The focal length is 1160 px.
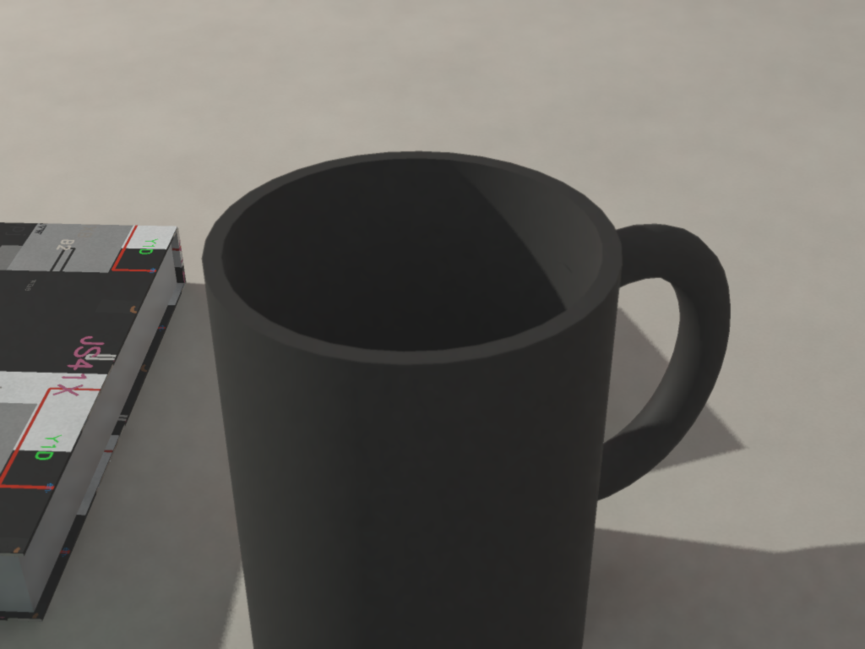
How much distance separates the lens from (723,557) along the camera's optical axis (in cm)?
24.5

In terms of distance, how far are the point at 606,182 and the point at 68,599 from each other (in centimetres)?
22.6

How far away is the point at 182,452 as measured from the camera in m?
0.273

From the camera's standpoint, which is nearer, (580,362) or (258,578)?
(580,362)

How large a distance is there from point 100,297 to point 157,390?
0.028 metres

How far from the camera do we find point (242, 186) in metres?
0.386

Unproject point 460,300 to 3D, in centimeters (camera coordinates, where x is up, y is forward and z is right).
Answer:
(0.5, 22.2, 0.5)

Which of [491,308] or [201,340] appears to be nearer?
[491,308]

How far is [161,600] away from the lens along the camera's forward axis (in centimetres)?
23.5

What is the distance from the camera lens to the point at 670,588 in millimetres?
238

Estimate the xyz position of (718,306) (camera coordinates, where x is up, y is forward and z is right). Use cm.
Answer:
(0.3, 22.0, 5.4)

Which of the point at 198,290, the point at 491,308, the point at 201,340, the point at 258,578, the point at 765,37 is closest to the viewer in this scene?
the point at 258,578

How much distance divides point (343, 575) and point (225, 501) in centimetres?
8.5

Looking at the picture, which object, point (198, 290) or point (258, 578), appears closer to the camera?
point (258, 578)

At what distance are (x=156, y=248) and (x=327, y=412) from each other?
16.6cm

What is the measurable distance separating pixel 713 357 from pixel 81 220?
220mm

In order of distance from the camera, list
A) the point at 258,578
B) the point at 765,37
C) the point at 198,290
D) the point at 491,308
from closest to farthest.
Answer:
the point at 258,578, the point at 491,308, the point at 198,290, the point at 765,37

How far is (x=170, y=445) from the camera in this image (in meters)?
0.276

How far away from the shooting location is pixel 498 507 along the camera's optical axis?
0.570ft

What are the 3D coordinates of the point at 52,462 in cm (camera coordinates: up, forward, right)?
(-2.9, 24.2, -7.9)

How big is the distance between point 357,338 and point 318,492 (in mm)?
58

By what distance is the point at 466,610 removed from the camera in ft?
0.604

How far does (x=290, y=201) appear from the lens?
202mm
